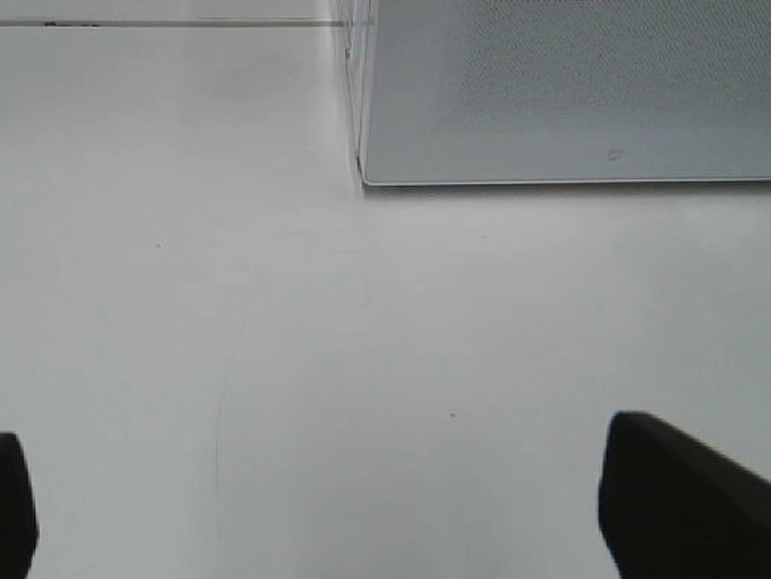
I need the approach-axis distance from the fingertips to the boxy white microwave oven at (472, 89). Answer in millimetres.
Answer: 393 millimetres along the approach axis.
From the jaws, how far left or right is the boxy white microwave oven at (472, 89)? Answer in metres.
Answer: Best guess: 0.104 metres right.
